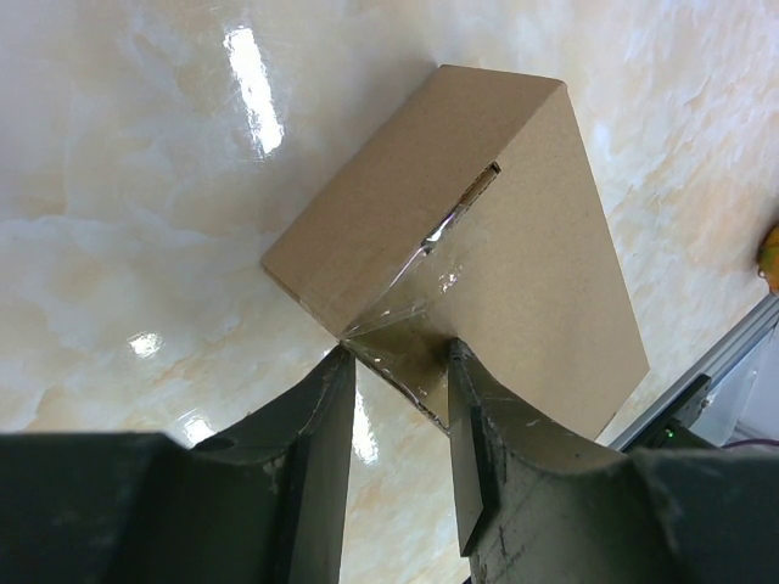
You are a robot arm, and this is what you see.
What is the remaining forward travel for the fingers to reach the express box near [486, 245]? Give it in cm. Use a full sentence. The remaining forward travel before the fingers are even with the express box near [486, 245] is 1.6 centimeters.
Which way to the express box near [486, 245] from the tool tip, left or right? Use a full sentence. To line up with the express box near [486, 245], the gripper must shift right.
